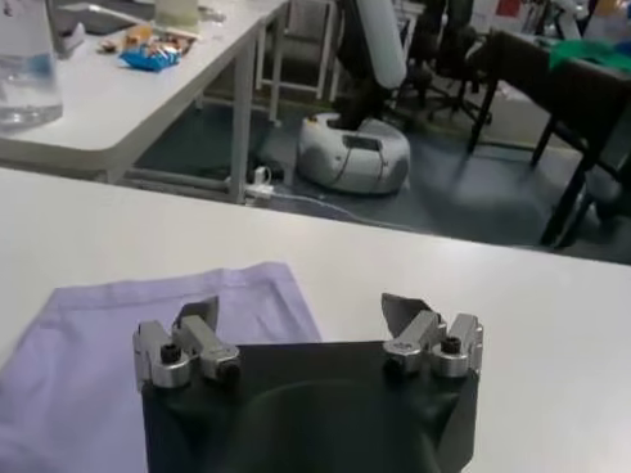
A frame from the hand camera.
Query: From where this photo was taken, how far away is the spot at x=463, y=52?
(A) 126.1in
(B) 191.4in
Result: (A) 126.1in
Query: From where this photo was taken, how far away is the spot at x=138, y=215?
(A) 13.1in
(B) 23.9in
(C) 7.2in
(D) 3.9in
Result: (A) 13.1in
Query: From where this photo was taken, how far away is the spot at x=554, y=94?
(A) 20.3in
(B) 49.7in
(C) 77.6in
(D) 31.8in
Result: (C) 77.6in
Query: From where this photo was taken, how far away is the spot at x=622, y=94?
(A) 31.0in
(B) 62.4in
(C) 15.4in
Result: (B) 62.4in
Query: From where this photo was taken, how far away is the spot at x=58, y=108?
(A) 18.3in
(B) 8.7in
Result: (A) 18.3in
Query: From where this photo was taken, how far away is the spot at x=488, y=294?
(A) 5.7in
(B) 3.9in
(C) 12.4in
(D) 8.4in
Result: (C) 12.4in
